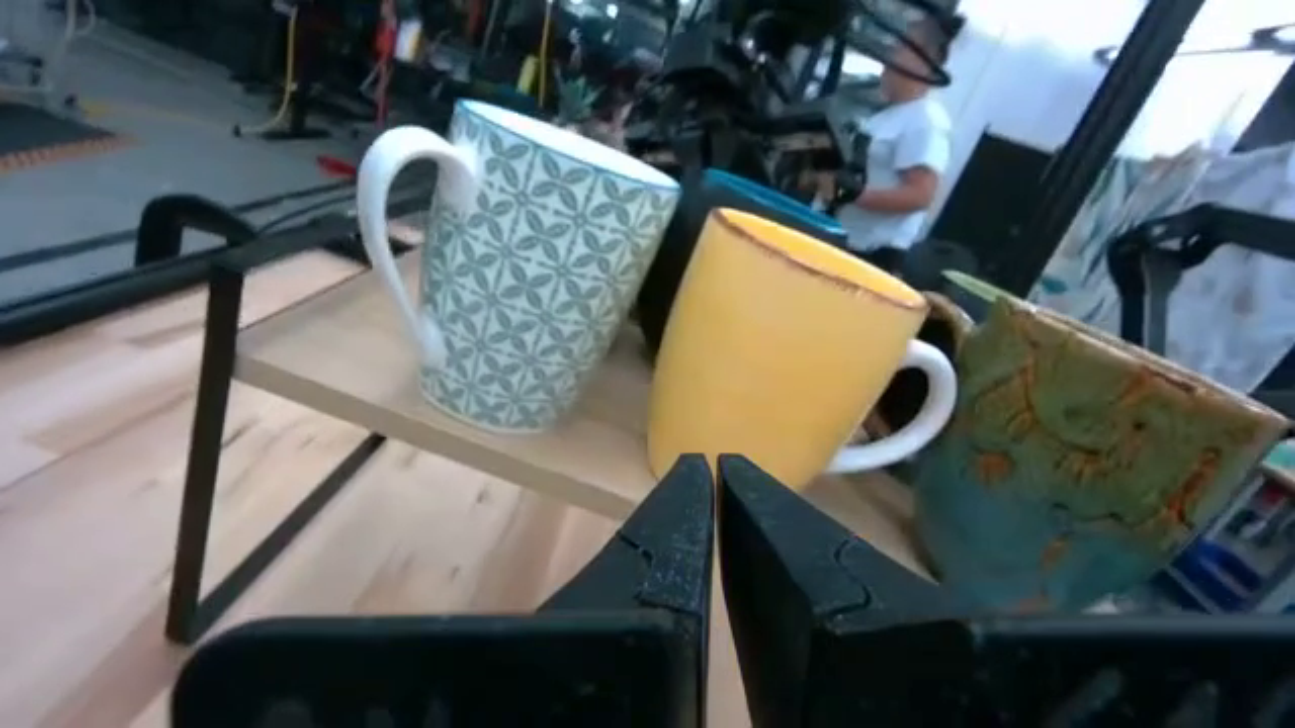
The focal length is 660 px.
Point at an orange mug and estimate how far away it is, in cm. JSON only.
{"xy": [780, 354], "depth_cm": 23.3}
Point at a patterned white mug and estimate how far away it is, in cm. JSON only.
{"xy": [539, 263], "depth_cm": 22.7}
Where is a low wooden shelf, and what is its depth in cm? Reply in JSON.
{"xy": [436, 419], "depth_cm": 25.9}
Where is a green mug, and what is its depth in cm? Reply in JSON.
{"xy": [1071, 456], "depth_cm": 23.3}
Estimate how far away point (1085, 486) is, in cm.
23.2
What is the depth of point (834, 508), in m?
0.32
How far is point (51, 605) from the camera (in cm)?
29.4
